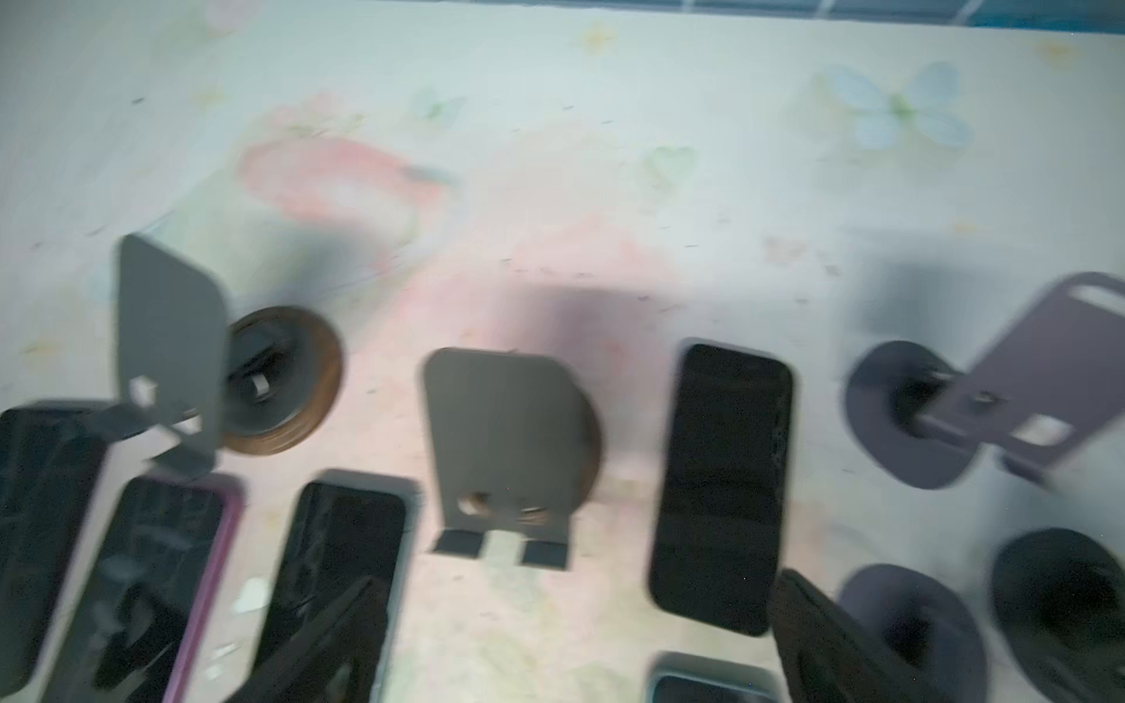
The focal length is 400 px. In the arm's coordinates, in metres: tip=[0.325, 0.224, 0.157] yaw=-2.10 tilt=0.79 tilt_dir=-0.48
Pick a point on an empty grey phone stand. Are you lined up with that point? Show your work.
Empty grey phone stand: at (505, 443)
Spot straight below the gripper: (580, 544)
Gap right in the picture ~ -0.029 m
Gap up in the picture ~ 0.042 m
Picture right, in the arm's axes = (cos(yaw), sin(yaw)) = (cos(-2.10), sin(-2.10)) = (-0.505, -0.863)
Picture up, in the arm's axes = (-sin(yaw), cos(yaw)) = (0.863, -0.505)
Move = gap right * picture right + gap up * picture up = -0.029 * (-0.505, -0.863) + 0.042 * (0.863, -0.505) = (0.051, 0.004) m
Goal = tip + move = (0.325, 0.224) + (0.051, 0.004) = (0.376, 0.228) m
Length of the move = sqrt(0.051**2 + 0.004**2) = 0.051 m
Lined up (within 0.02 m)? 0.051 >= 0.02, so no
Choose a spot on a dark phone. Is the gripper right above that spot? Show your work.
Dark phone: at (725, 481)
Spot straight below the gripper: (580, 544)
Gap right in the picture ~ 0.086 m
Gap up in the picture ~ 0.032 m
Picture right, in the arm's axes = (cos(yaw), sin(yaw)) = (cos(-2.10), sin(-2.10)) = (-0.505, -0.863)
Picture up, in the arm's axes = (-sin(yaw), cos(yaw)) = (0.863, -0.505)
Move = gap right * picture right + gap up * picture up = 0.086 * (-0.505, -0.863) + 0.032 * (0.863, -0.505) = (-0.016, -0.090) m
Goal = tip + move = (0.325, 0.224) + (-0.016, -0.090) = (0.309, 0.134) m
Length of the move = sqrt((-0.016)**2 + (-0.090)**2) = 0.091 m
Lined up (within 0.02 m)? 0.091 >= 0.02, so no
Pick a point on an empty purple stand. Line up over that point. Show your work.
Empty purple stand: at (1035, 376)
Spot straight below the gripper: (580, 544)
Gap right in the picture ~ 0.205 m
Gap up in the picture ~ 0.069 m
Picture right, in the arm's axes = (cos(yaw), sin(yaw)) = (cos(-2.10), sin(-2.10)) = (-0.505, -0.863)
Picture up, in the arm's axes = (-sin(yaw), cos(yaw)) = (0.863, -0.505)
Move = gap right * picture right + gap up * picture up = 0.205 * (-0.505, -0.863) + 0.069 * (0.863, -0.505) = (-0.044, -0.212) m
Goal = tip + move = (0.325, 0.224) + (-0.044, -0.212) = (0.281, 0.012) m
Length of the move = sqrt((-0.044)**2 + (-0.212)**2) = 0.217 m
Already lined up (within 0.02 m)? 0.217 >= 0.02, so no
